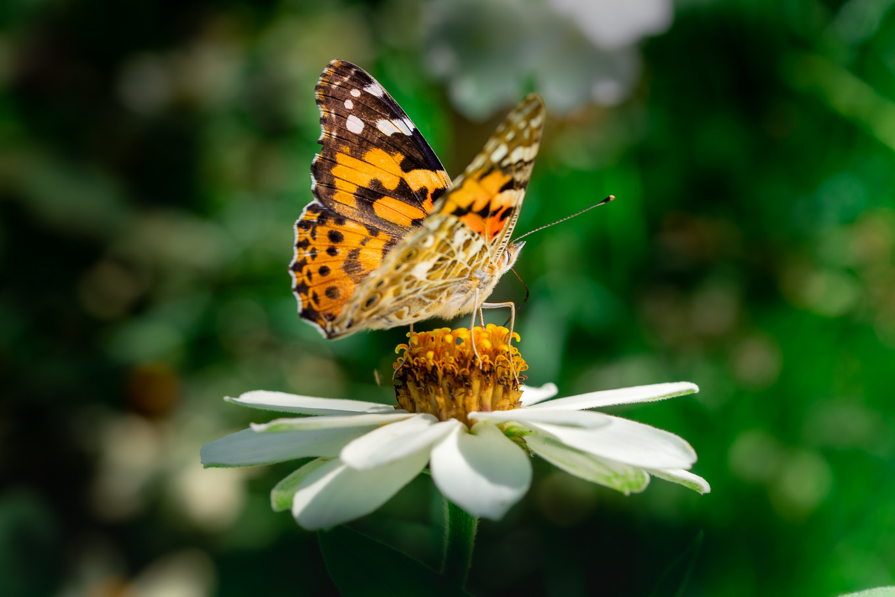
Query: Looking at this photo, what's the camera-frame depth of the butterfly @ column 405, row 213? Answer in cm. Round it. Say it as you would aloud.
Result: Eleven centimetres
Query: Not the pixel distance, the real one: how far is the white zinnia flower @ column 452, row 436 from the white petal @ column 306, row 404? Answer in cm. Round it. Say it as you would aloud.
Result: Two centimetres
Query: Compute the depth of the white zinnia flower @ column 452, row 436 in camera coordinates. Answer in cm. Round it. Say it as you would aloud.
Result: Nine centimetres
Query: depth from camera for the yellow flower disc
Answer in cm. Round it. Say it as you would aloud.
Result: Ten centimetres
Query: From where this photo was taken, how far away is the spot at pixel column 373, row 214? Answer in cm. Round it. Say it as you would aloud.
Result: Eleven centimetres
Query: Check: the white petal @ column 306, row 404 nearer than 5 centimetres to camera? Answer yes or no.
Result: No
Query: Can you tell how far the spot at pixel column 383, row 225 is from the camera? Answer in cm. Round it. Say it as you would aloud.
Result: Eleven centimetres
